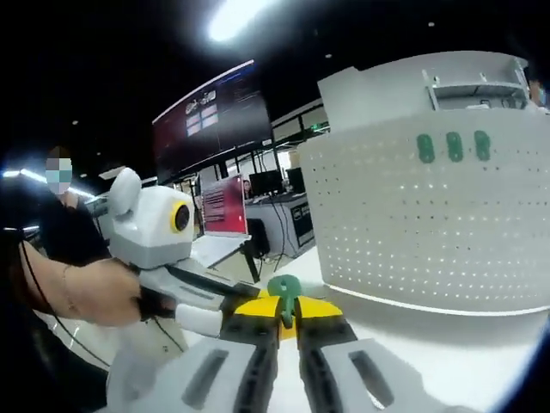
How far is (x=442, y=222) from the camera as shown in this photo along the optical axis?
213mm

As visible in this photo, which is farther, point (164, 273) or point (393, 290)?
point (393, 290)

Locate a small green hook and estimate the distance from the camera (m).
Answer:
(285, 291), 0.125 m

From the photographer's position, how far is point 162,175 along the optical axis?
695 mm

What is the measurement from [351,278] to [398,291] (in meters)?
0.122

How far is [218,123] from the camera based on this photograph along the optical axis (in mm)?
570

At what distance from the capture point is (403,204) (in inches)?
10.29

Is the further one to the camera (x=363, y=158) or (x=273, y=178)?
(x=273, y=178)

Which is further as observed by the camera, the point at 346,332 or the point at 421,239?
the point at 421,239

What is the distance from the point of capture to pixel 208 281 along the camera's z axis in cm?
13.3

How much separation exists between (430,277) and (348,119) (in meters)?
2.790

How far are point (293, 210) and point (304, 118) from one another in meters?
2.519

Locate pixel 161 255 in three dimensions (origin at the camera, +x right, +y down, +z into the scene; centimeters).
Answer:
(-9.5, 3.4, 11.3)

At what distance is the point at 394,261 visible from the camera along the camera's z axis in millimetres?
297

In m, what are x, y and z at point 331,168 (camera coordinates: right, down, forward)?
(0.091, -0.086, 0.350)

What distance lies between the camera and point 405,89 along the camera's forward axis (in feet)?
5.592

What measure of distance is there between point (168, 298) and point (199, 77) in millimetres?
2962

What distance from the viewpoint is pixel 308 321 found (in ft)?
0.241
